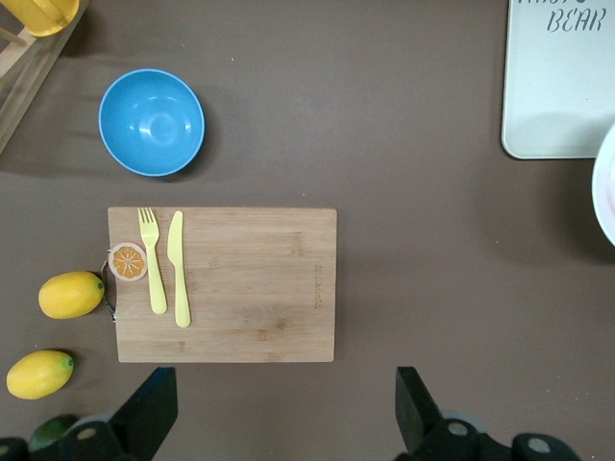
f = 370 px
(1) Depth estimate for pixel (267, 18), please. In m, please.
Solution: 0.517
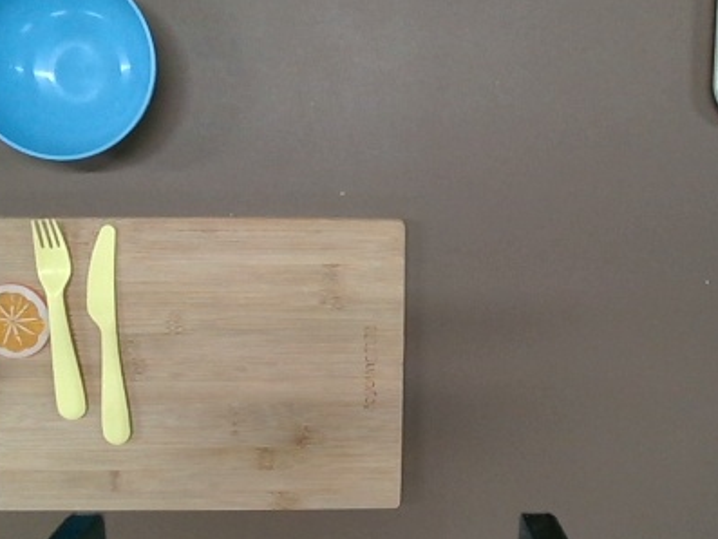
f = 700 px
(2) Depth estimate for pixel (666, 46), please. In m, please.
Solution: 0.547
